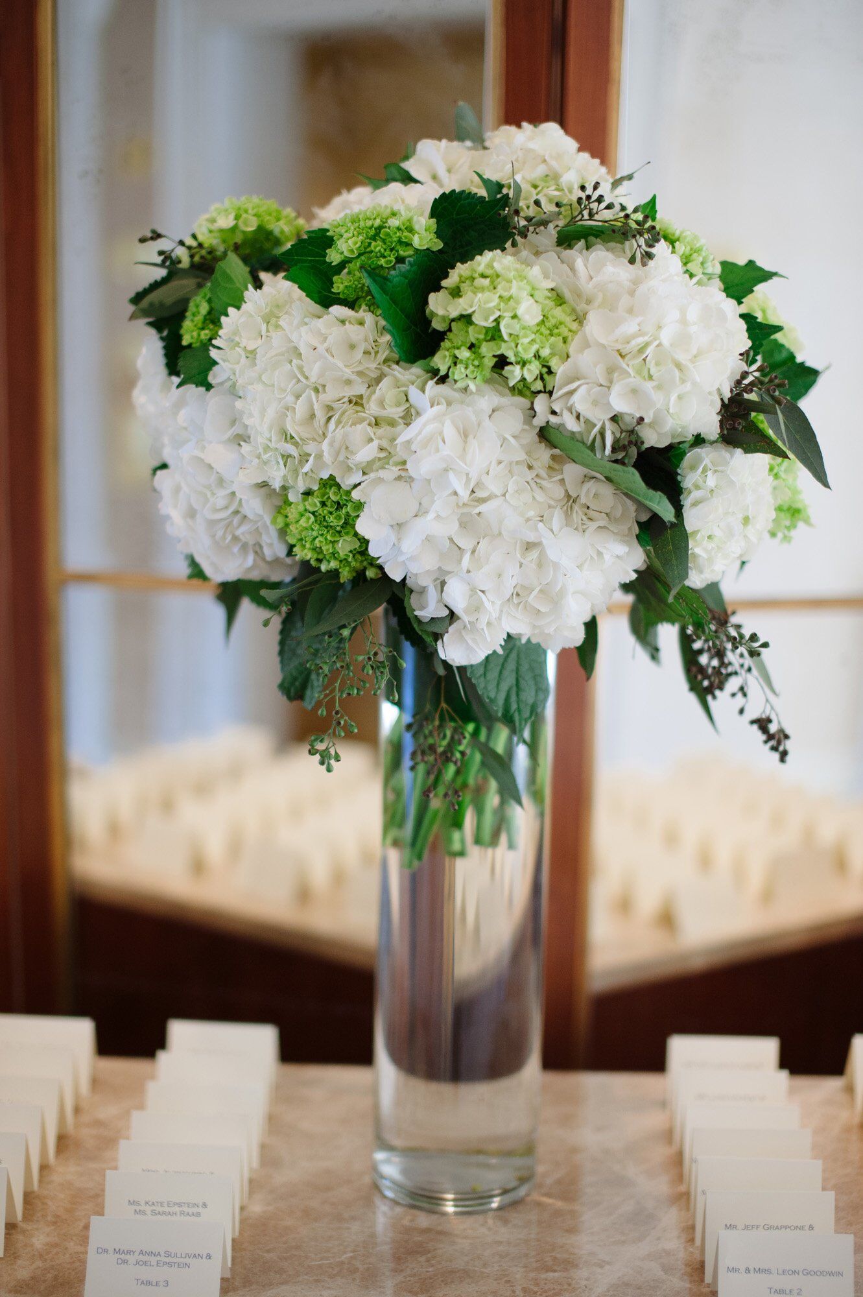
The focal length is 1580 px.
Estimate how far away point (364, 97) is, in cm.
144.9
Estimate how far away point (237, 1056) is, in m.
1.26
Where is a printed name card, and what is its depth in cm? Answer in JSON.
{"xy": [747, 1146], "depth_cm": 114.4}
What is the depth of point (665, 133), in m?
1.39
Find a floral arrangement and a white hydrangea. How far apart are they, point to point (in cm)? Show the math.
Floral arrangement: at (473, 432), depth ≈ 92.1 cm
White hydrangea: at (494, 525), depth ≈ 93.0 cm
Difference in the image plane ≈ 5.5 cm
Depth difference = 93.0 - 92.1 = 0.9 cm
Straight-line distance = √(difference in the image plane² + depth difference²) = √(5.5² + 0.9²) = 5.6 cm
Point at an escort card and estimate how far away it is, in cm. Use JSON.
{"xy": [762, 1216], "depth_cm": 106.2}
